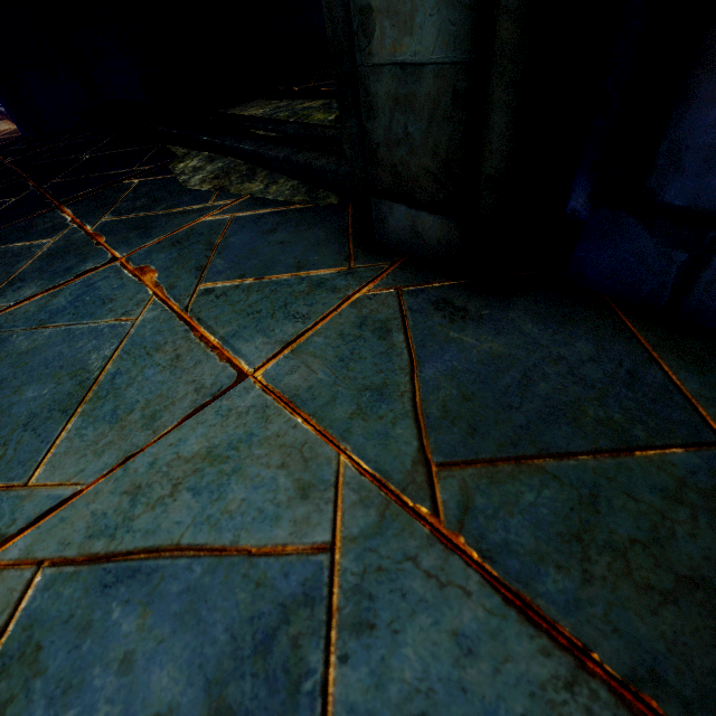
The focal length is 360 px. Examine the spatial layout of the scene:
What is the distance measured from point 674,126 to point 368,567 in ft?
3.43

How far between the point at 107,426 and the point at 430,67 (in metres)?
1.23

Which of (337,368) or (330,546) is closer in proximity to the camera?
(330,546)

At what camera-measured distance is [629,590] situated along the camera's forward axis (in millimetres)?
557

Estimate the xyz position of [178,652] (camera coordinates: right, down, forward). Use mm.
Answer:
(-285, 468, 568)

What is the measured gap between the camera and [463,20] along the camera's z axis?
2.54ft

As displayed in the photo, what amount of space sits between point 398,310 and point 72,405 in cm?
98

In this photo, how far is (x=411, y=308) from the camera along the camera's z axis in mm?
1106

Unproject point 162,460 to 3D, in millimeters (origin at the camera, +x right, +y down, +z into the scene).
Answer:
(-450, 236, 825)

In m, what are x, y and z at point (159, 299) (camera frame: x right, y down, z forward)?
(-0.75, -0.22, 1.36)

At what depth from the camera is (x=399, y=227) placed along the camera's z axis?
1270 millimetres

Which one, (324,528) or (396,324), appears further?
(396,324)

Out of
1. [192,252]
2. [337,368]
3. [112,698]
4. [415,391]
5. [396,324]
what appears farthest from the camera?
[192,252]

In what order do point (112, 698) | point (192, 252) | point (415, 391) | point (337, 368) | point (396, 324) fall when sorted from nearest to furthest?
1. point (112, 698)
2. point (415, 391)
3. point (337, 368)
4. point (396, 324)
5. point (192, 252)

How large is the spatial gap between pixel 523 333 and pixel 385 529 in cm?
63

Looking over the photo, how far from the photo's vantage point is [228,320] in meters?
1.19

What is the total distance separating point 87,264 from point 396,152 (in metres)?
1.45

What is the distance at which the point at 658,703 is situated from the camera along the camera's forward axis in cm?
47

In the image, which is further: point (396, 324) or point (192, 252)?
point (192, 252)

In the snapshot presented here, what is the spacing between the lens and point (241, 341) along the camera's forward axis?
1.10 m

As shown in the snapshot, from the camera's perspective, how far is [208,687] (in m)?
0.53

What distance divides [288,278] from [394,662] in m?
1.13

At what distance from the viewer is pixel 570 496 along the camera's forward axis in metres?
0.66
